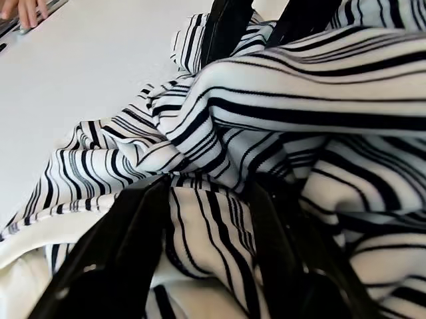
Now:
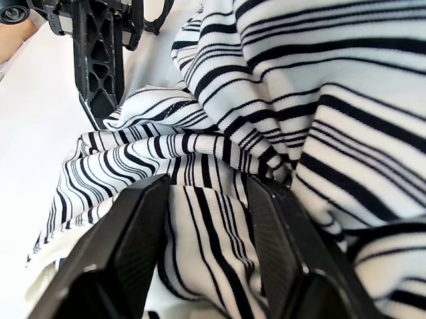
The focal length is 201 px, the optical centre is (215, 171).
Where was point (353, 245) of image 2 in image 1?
on the gripper
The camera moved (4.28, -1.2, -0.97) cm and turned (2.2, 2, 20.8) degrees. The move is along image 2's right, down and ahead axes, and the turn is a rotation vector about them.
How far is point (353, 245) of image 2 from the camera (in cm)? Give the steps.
Same point in image 1: it moves with the camera, so can't triangulate
Depth by eye ≈ 6.2 cm
